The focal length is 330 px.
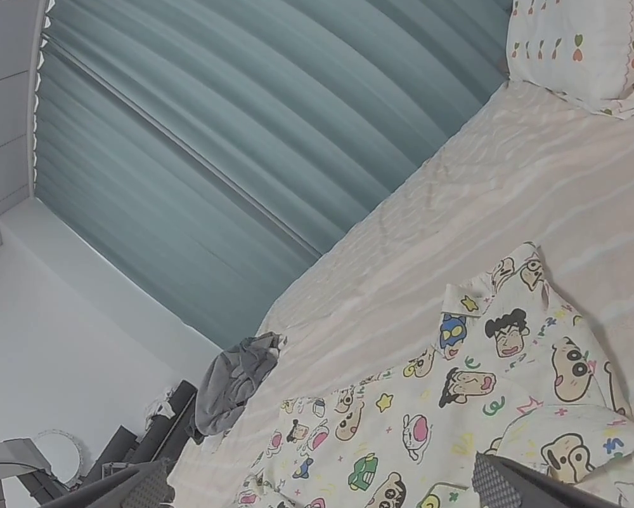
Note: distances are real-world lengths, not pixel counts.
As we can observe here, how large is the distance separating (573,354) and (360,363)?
0.366m

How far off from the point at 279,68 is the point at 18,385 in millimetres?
3003

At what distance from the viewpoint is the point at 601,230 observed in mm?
272

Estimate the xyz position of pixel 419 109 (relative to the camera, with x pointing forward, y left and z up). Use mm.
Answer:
(1392, -451, 648)

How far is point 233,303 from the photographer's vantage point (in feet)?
8.158

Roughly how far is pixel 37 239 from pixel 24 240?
0.400 ft

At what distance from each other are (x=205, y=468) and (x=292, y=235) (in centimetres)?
138.4

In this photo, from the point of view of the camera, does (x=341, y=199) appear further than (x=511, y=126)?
Yes

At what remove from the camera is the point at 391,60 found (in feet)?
4.326

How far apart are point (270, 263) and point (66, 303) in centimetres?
194.2

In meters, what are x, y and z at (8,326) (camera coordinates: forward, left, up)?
(2.088, 2.635, -0.522)

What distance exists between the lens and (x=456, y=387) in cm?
28.6

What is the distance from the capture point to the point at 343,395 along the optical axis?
0.454 m

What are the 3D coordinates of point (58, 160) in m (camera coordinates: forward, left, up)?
(2.271, 2.131, 0.845)

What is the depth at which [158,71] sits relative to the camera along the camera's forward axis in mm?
1636

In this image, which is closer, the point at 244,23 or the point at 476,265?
the point at 476,265

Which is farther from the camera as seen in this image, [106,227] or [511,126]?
[106,227]

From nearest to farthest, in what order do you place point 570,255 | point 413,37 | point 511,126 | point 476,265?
point 570,255
point 476,265
point 511,126
point 413,37

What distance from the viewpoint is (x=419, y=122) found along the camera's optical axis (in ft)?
4.659

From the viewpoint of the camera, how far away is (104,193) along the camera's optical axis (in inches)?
89.73

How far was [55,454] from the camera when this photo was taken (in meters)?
1.864

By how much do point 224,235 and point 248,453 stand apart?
1.667 metres

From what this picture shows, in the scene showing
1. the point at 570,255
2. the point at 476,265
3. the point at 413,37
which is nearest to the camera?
the point at 570,255
